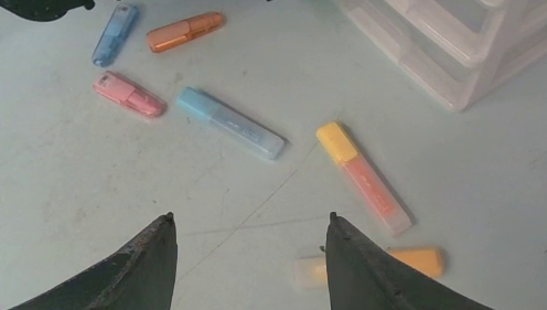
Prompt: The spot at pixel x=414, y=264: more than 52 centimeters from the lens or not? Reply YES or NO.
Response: NO

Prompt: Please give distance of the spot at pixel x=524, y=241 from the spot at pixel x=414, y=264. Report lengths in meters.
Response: about 0.093 meters

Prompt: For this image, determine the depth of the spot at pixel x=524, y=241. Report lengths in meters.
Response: about 0.380 meters

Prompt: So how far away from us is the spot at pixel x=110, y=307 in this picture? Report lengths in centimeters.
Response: about 7.9 centimeters

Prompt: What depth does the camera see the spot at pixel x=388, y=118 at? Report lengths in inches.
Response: about 17.6 inches

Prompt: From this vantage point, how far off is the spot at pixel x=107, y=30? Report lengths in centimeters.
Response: about 52.9 centimeters

